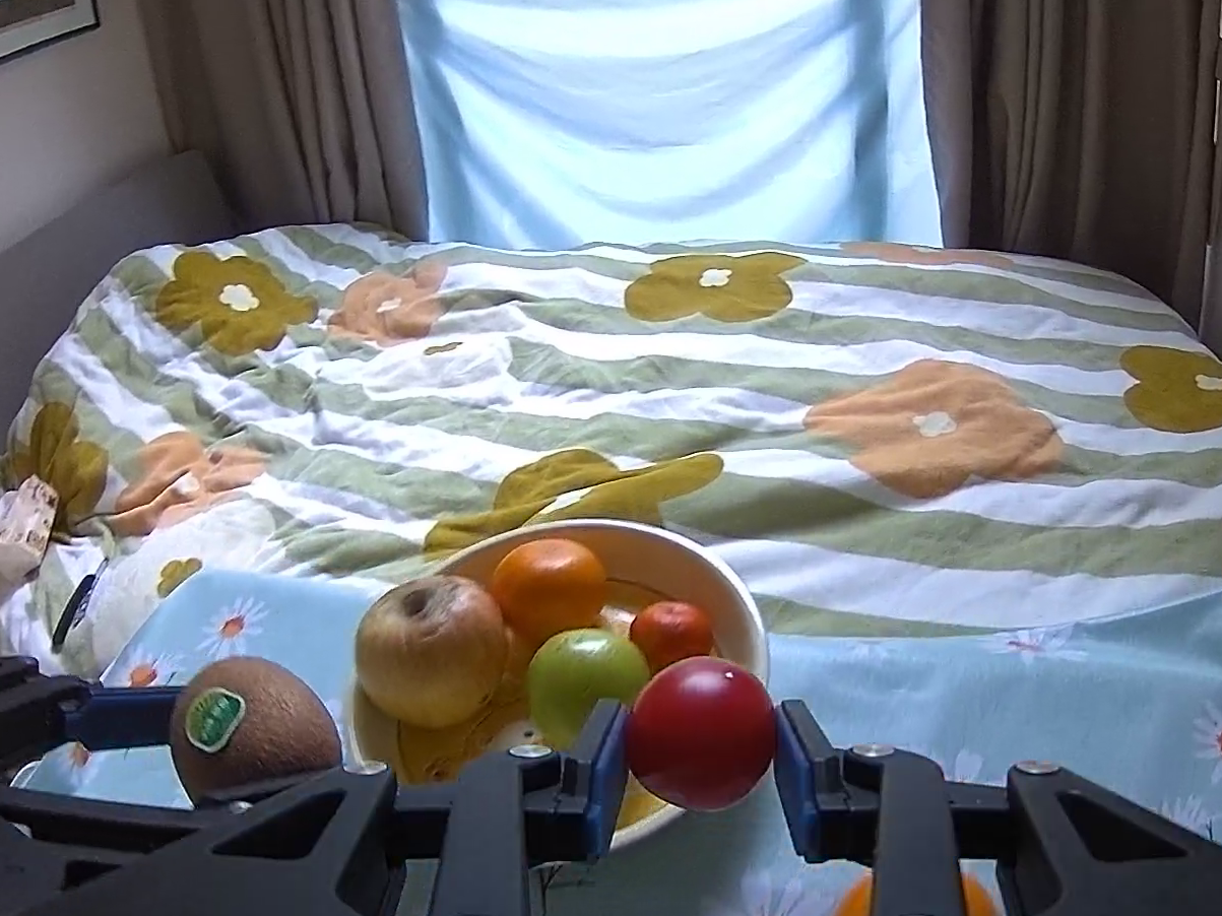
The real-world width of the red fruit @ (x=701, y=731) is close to 1.1 inches.
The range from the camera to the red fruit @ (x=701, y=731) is 5.2 inches.
